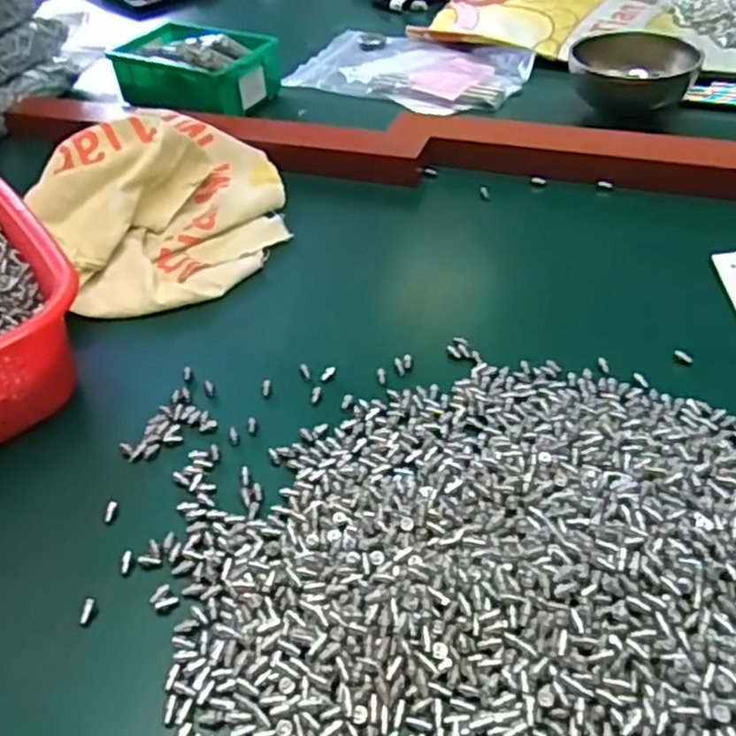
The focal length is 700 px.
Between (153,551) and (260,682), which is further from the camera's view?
(153,551)

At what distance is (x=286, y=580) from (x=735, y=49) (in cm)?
70.0

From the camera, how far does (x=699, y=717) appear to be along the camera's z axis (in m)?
0.26

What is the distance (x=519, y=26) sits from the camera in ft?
2.58

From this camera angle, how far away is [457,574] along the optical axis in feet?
0.96

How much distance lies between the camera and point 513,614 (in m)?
0.28

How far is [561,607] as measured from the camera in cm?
27.9

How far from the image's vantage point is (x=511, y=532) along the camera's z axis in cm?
31.2

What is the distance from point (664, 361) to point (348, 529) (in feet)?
0.68

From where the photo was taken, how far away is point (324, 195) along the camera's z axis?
0.55 metres

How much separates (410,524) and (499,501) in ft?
0.14

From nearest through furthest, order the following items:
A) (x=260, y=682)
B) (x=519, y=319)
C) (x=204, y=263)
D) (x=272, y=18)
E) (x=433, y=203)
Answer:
(x=260, y=682), (x=519, y=319), (x=204, y=263), (x=433, y=203), (x=272, y=18)

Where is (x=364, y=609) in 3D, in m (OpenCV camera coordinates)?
(-0.002, 0.097, 0.284)

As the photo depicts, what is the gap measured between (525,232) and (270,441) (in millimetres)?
255

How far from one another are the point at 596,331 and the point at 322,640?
24.8cm

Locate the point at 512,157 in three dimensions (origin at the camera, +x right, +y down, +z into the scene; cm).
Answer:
(11.4, -16.6, 55.6)

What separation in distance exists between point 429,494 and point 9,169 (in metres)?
0.57

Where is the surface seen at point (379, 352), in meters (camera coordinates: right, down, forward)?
(0.007, -0.009, 0.414)

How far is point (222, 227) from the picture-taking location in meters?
0.51

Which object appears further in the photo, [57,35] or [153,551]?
[57,35]

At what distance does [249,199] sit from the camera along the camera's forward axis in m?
0.53

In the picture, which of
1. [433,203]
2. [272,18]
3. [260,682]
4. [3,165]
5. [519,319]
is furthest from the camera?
[272,18]

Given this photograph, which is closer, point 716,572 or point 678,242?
point 716,572
